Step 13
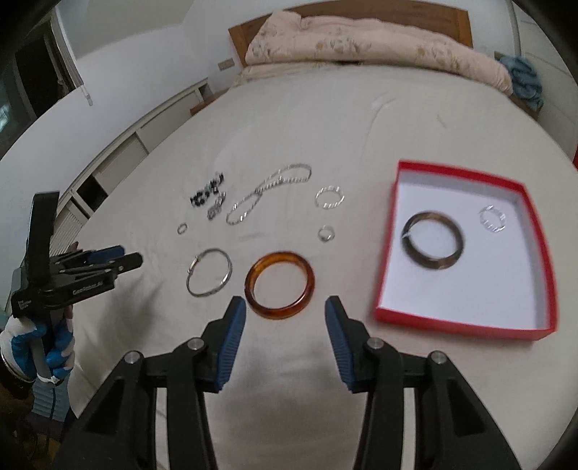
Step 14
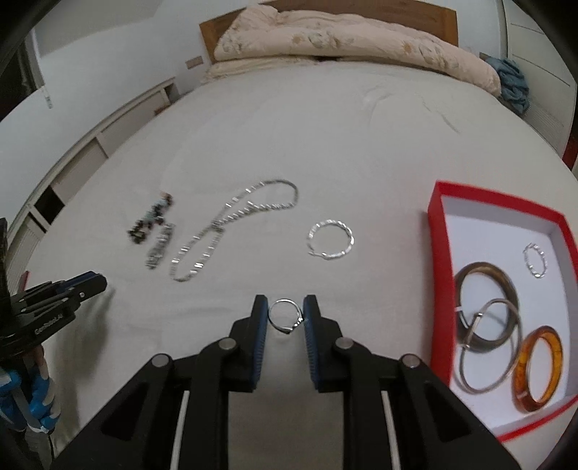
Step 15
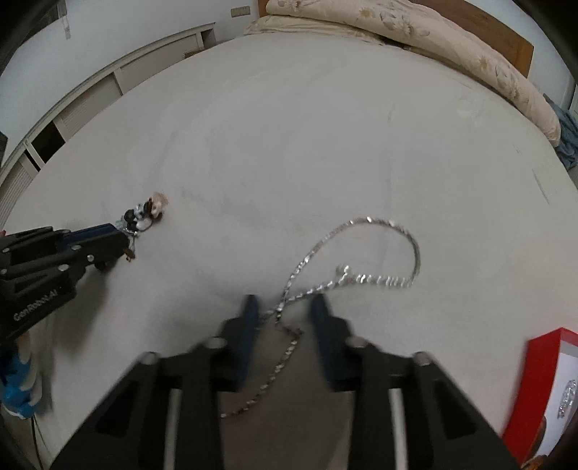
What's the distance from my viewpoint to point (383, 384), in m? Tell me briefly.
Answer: 0.055 metres, roughly.
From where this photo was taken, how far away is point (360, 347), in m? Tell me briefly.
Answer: 0.074 metres.
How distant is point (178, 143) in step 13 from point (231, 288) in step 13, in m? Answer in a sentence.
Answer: That's roughly 0.691 metres.
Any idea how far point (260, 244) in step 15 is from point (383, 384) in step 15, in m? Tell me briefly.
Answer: About 0.099 metres, straight-line.
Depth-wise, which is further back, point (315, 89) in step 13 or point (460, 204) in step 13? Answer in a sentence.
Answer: That would be point (315, 89) in step 13.
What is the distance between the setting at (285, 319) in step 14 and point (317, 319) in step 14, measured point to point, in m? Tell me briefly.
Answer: Roughly 0.058 metres.
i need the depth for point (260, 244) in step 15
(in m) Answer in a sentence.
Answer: Point (260, 244) in step 15 sits about 0.132 metres away.
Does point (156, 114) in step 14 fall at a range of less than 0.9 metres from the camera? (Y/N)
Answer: N
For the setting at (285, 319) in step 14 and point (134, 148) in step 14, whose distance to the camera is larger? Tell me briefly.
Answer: Point (134, 148) in step 14, by depth.
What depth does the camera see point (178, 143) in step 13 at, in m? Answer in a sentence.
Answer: That's 0.686 metres.
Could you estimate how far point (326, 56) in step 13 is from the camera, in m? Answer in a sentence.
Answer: That's 0.893 metres.
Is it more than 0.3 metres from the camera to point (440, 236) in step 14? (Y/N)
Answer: N
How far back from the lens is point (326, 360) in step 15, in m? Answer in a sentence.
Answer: It's roughly 0.075 metres from the lens.
